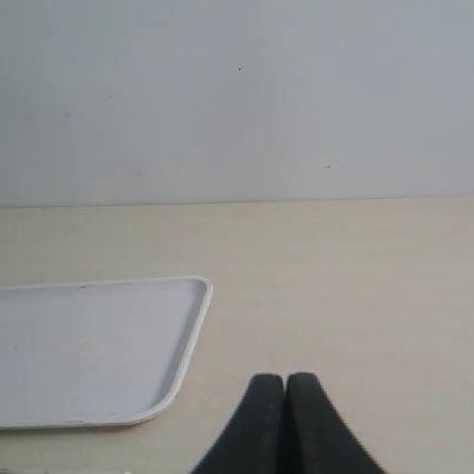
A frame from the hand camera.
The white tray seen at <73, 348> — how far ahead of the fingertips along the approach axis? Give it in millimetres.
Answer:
329
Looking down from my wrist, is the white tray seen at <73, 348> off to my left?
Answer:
yes
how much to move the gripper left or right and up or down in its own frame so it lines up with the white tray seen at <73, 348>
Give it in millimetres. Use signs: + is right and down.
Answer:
(-172, 168)
